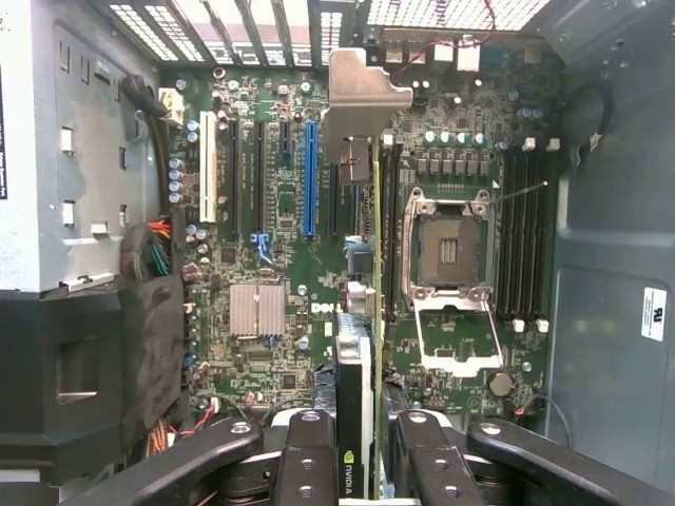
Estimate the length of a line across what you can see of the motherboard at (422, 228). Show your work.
Actual span ~ 30.6 cm
Endpoints: (185, 233), (554, 226)
Apparent span = sqrt((554 - 185)**2 + (233 - 226)**2) = 369 px
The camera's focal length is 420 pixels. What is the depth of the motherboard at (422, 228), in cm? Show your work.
Distance from the camera = focal length * actual span / apparent span = 420 * 30.6 / 369 = 34.8 cm
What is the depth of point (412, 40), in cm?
31.6
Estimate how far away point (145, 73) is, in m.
0.305
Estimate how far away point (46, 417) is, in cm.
20.4
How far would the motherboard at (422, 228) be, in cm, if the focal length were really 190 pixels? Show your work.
Distance from the camera = focal length * actual span / apparent span = 190 * 30.6 / 369 = 15.8 cm
